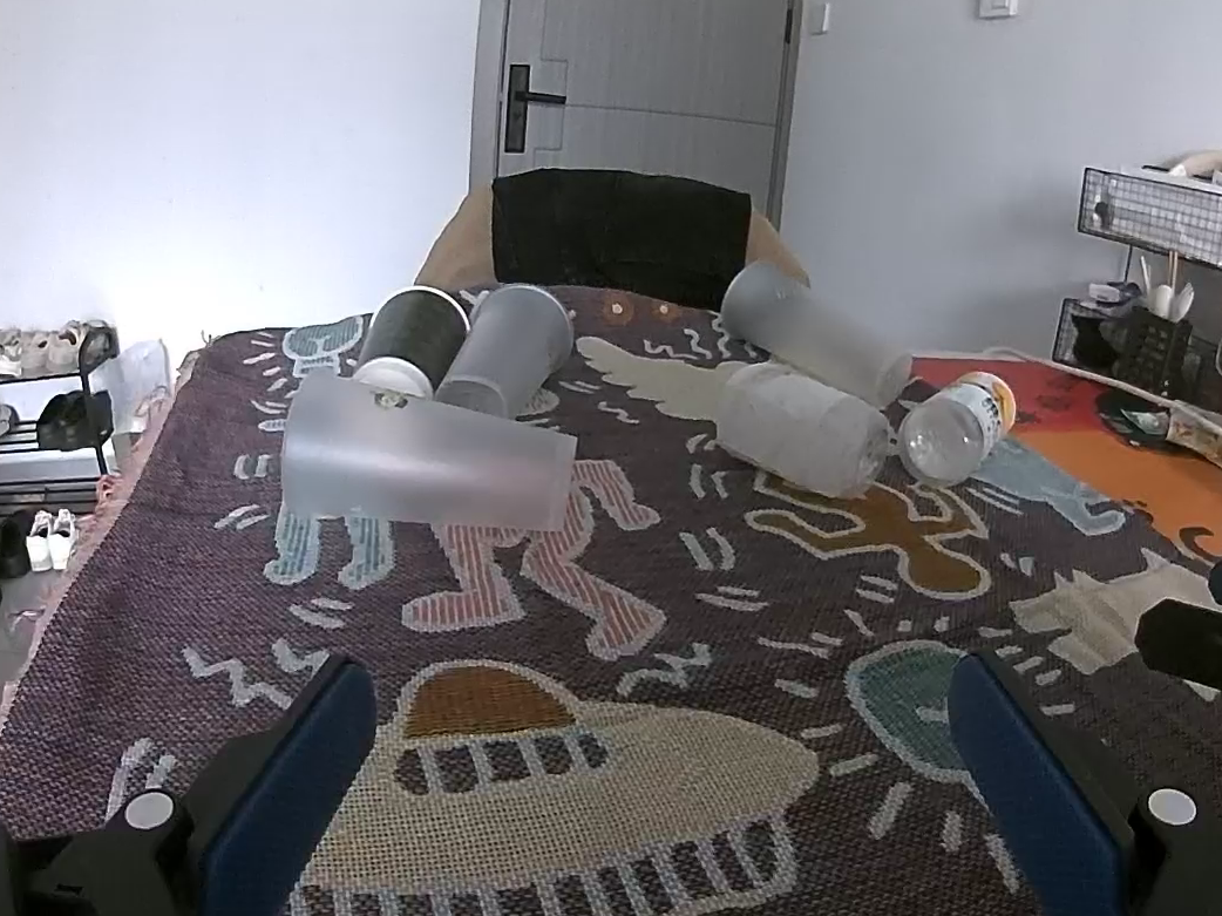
> Straight-line distance, the patterned blanket at pixel (662, 877) to the labelled cup at pixel (388, 454), in m?
0.249 metres
> how wide would u say the labelled cup at pixel (388, 454) is
Measure in m.
0.065 metres, roughly.
> Guess how far the labelled cup at pixel (388, 454) is from the lens. Measure in m.
0.359 metres from the camera.
